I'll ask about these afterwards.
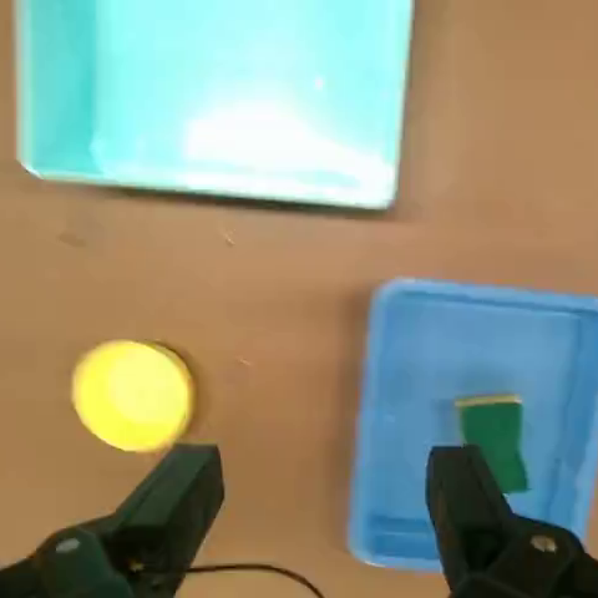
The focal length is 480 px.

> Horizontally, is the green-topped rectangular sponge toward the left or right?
Right.
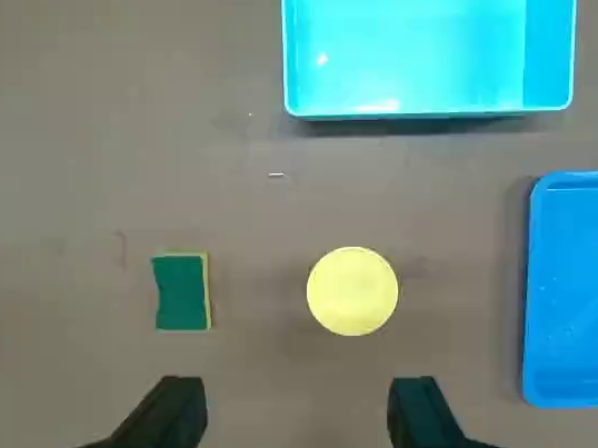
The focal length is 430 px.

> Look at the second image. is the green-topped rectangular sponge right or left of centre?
Left.
